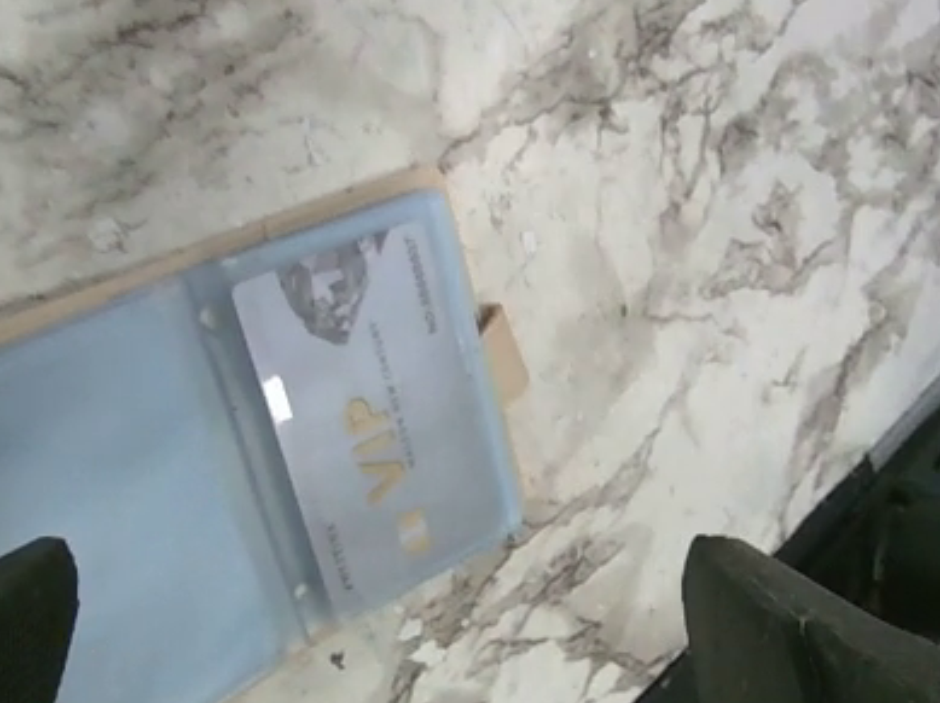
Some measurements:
Q: Figure out the length of the silvery-white VIP credit card. Use centimetres. Digits only.
A: 8.9
